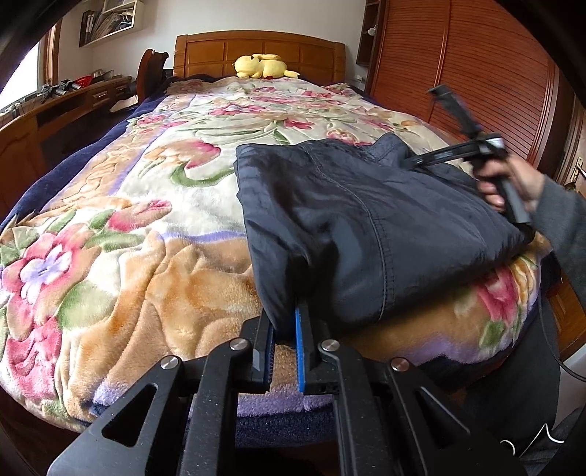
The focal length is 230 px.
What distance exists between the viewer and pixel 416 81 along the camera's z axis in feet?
3.023

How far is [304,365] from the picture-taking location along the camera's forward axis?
0.228 feet

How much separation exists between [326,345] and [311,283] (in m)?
0.047

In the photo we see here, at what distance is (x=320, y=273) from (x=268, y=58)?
1.704 metres

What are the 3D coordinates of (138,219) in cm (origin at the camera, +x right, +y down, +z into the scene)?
(-16.6, -2.9, 21.1)

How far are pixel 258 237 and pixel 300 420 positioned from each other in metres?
0.107

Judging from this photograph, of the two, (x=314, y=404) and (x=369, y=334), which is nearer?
(x=314, y=404)

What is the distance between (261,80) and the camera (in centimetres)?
120.4

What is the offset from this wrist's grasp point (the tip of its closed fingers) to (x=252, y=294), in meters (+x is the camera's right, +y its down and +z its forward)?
(-0.023, -0.002, 0.018)

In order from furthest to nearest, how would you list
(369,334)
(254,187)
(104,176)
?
(104,176), (254,187), (369,334)

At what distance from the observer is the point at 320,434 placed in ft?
0.311

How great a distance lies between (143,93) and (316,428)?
1.399m

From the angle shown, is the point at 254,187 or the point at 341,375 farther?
the point at 254,187

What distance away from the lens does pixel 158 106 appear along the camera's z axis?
74.0cm

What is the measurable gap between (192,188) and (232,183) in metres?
0.055

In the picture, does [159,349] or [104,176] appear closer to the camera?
[159,349]

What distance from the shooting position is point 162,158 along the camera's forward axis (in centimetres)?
34.6

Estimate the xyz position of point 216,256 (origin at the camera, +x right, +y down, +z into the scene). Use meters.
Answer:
(-0.058, 0.008, 0.180)

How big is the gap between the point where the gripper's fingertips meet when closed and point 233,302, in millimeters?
35

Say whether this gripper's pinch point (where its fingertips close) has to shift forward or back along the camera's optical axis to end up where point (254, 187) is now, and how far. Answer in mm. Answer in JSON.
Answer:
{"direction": "forward", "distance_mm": 30}

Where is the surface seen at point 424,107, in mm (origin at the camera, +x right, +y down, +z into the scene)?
(788, -794, 939)

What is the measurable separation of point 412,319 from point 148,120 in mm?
879

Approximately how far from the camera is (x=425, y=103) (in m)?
0.923

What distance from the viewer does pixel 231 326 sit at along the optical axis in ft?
0.408

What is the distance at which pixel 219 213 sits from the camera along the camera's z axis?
0.775ft

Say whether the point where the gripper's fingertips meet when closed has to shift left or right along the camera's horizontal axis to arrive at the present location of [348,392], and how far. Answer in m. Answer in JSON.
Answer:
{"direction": "right", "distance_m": 0.018}

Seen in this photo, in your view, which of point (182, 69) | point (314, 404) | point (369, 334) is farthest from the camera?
point (182, 69)
